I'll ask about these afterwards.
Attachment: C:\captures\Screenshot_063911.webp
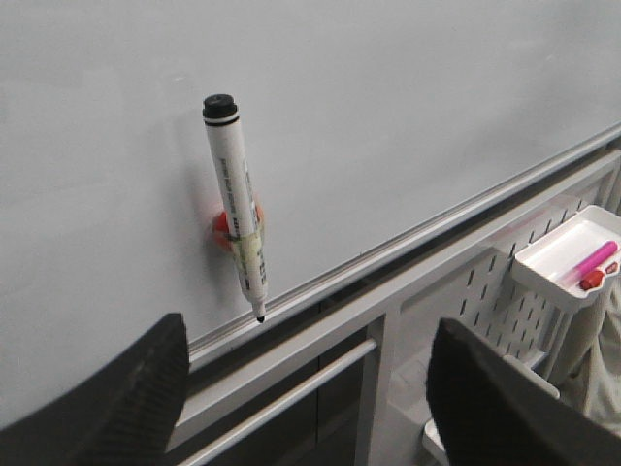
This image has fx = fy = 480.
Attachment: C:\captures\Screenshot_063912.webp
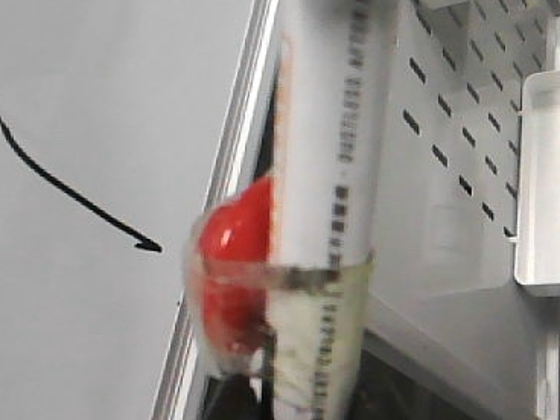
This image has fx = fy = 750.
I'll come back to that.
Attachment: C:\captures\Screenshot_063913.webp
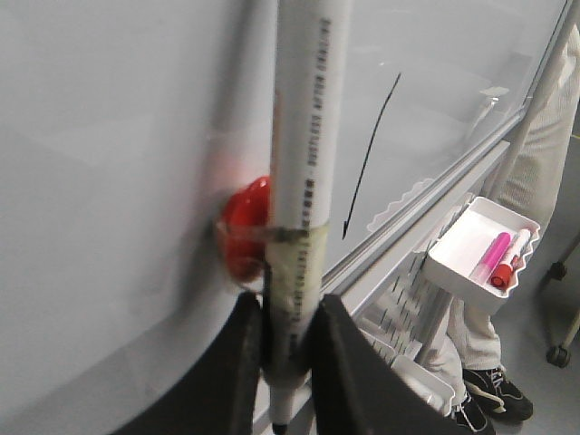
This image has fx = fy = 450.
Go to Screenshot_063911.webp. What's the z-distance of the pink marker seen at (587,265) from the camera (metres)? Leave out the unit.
0.581
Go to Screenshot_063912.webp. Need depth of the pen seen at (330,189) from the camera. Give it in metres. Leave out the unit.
0.096
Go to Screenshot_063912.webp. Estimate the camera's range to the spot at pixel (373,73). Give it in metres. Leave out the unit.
0.092
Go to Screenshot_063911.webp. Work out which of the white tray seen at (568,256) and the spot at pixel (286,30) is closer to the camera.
spot at pixel (286,30)
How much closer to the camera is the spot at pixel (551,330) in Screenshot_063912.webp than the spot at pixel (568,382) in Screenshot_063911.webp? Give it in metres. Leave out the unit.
0.402
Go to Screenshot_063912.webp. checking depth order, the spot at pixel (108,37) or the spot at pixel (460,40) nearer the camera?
spot at pixel (108,37)
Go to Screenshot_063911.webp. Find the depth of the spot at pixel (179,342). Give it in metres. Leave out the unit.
0.104
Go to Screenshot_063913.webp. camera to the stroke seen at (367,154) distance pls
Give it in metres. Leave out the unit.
0.199
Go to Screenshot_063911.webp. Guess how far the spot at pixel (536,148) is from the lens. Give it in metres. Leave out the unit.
0.470
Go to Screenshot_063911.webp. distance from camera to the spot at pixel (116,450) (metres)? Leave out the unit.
0.075
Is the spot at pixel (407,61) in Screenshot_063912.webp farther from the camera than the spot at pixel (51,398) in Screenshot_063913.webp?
yep
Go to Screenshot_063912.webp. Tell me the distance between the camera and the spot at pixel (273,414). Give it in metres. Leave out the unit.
0.099
